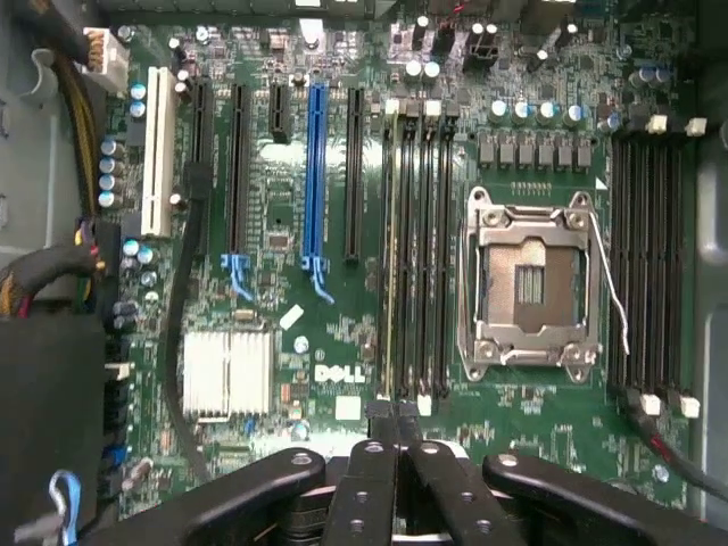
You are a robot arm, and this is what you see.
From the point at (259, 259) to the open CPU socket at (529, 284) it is 145 millimeters.
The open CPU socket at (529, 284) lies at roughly 239 millimeters from the camera.
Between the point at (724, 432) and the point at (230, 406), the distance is 252 millimeters.
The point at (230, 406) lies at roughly 231 millimeters from the camera.
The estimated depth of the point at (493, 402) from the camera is 240 millimeters.
